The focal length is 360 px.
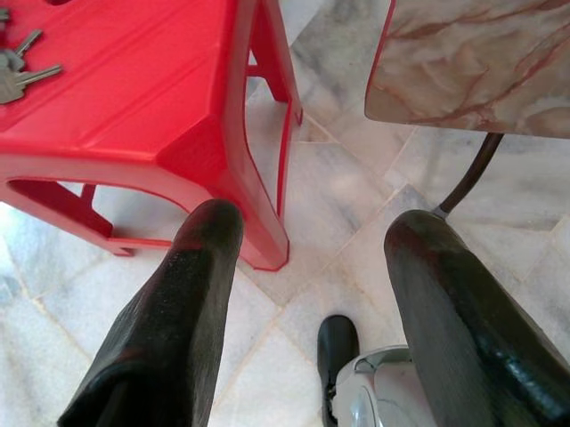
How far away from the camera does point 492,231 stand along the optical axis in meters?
0.668

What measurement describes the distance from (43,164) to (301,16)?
2.294 feet

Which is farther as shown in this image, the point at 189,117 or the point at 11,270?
the point at 11,270

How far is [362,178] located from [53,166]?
54.3cm

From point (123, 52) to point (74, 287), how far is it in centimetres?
57.0

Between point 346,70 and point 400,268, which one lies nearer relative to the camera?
point 400,268

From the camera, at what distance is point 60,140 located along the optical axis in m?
0.249

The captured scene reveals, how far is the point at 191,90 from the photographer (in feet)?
0.823

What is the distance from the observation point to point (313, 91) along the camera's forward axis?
2.452 feet

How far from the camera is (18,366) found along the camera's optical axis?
654 mm

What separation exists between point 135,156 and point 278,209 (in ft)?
1.173

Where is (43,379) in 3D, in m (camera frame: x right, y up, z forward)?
(-0.443, -0.301, 0.646)

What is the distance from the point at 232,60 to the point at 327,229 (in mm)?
447

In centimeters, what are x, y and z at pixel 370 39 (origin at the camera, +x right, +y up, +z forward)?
(18.2, 37.7, 76.4)

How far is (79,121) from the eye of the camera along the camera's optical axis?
0.824ft

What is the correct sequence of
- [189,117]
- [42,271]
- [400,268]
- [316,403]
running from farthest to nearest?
[42,271] → [316,403] → [189,117] → [400,268]

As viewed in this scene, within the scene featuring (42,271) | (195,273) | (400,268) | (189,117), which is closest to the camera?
(195,273)

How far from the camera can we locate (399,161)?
0.702m

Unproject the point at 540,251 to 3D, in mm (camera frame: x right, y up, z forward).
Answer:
(472, -69, 657)

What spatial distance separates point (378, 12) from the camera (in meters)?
0.775

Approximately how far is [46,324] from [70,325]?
0.156ft

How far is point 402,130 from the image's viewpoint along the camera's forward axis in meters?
0.716

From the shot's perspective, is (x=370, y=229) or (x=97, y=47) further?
(x=370, y=229)
